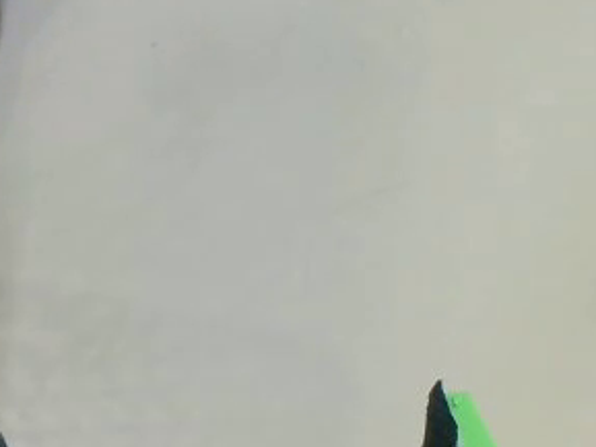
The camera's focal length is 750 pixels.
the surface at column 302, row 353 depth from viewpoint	0.298 meters
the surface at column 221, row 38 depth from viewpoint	0.292 meters
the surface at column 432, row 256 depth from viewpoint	0.300 meters
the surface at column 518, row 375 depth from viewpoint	0.304 meters
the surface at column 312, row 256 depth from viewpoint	0.297 meters
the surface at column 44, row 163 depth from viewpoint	0.290 meters
